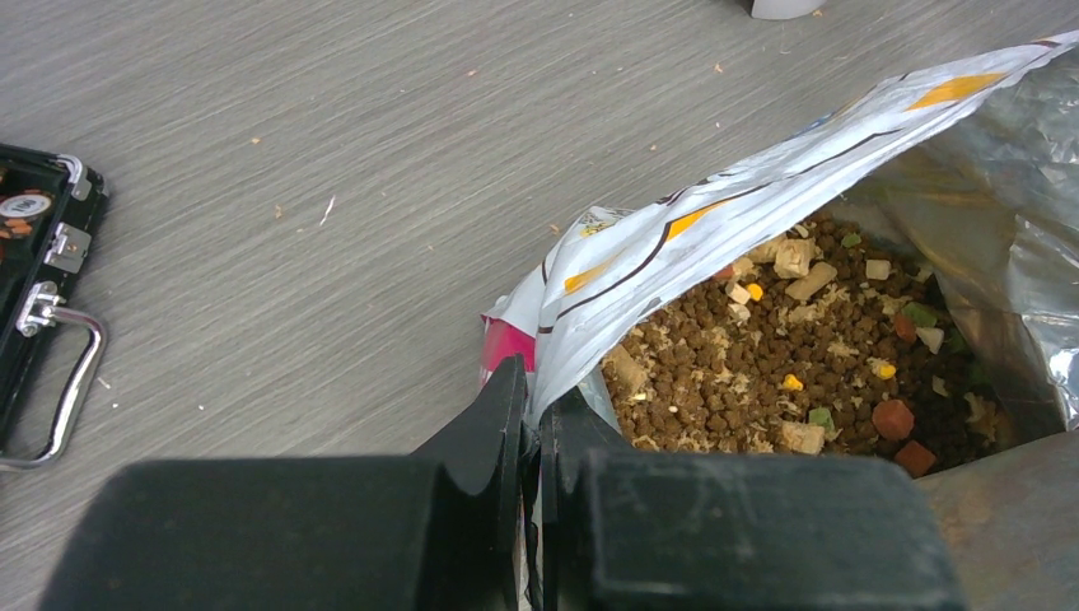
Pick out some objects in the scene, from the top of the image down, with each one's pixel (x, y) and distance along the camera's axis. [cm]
1. black case: [52, 205], 35.4 cm
2. beige dried food chunk: [793, 257], 30.0 cm
3. beige dried food chunk: [821, 274], 30.2 cm

